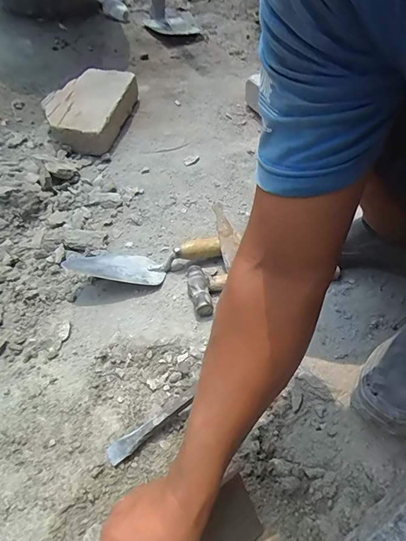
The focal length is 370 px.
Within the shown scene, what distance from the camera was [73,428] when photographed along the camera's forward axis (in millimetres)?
474

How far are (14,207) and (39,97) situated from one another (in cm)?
65.0

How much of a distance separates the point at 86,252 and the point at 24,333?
0.174 meters

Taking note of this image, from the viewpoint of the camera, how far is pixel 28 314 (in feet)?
1.904

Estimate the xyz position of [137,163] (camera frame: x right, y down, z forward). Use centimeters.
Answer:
(-16.0, -26.5, 90.8)

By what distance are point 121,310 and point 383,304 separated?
424 millimetres

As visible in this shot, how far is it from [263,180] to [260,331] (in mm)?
125

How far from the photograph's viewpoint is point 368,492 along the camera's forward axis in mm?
436

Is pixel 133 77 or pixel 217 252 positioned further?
pixel 133 77

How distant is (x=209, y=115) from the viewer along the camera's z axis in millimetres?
1069

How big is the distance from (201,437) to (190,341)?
0.225 meters

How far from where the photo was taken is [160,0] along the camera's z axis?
1.447 m

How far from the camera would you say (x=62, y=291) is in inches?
24.02

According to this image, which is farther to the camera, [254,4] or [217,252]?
[254,4]

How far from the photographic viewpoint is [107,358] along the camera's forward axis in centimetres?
53.2

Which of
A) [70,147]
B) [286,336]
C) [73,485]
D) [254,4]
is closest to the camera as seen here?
[286,336]

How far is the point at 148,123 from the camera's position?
104.4cm

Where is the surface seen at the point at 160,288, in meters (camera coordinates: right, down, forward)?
(-0.071, 0.030, 0.617)

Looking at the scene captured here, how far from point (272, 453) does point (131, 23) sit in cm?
164.7

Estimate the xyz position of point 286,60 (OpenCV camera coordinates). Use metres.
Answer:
(0.050, -0.127, 0.223)

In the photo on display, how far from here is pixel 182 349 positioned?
54.4 centimetres

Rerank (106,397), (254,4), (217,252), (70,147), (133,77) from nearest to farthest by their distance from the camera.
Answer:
1. (106,397)
2. (217,252)
3. (70,147)
4. (133,77)
5. (254,4)

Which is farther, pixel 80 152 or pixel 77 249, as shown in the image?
pixel 80 152
